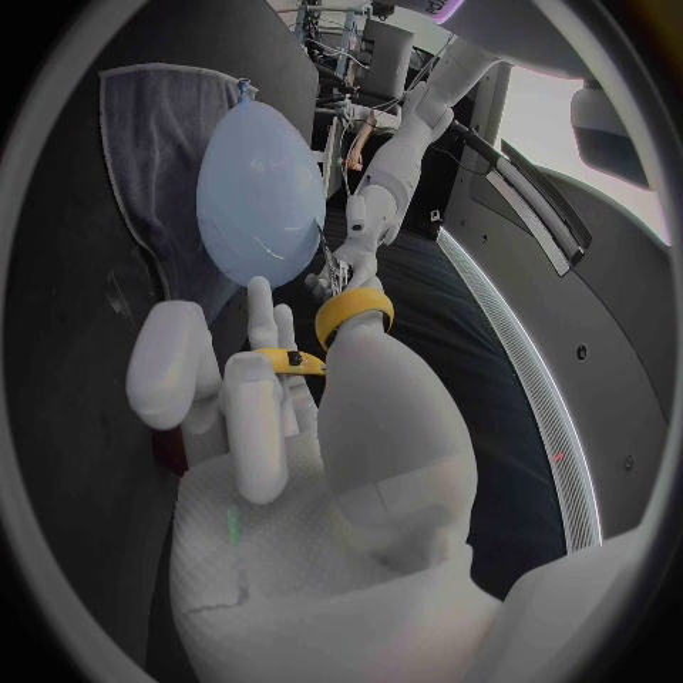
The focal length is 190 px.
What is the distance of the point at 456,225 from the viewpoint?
7.225 ft

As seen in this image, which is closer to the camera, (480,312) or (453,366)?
(453,366)

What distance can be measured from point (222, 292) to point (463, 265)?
99.57 inches

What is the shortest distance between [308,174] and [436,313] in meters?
1.42

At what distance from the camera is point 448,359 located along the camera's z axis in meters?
1.08

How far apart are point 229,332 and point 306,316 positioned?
67.1cm

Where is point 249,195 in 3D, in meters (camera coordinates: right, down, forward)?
(-0.083, -0.112, 0.153)

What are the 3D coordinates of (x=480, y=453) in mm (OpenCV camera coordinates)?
(707, 443, 729)

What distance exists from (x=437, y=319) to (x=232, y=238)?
143.5 cm

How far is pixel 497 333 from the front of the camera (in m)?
1.39

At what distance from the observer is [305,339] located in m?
0.93

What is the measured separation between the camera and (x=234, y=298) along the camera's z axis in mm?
368

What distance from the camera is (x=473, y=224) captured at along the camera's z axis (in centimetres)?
182.9

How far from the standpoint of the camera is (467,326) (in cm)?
136.5

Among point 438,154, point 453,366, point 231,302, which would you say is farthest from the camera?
point 438,154

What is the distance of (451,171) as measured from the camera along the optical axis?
2.18 metres

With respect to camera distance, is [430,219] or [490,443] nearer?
[490,443]

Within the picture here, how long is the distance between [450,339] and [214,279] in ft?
4.49

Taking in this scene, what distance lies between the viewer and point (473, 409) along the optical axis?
882 millimetres

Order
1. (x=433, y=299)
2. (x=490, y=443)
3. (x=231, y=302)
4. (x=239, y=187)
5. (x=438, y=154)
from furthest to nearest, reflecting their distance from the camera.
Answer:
(x=438, y=154) > (x=433, y=299) > (x=490, y=443) > (x=231, y=302) > (x=239, y=187)

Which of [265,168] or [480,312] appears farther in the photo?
[480,312]

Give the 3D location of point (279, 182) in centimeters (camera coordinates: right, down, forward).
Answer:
(-5.6, -12.5, 16.1)

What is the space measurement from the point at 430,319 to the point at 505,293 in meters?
0.88
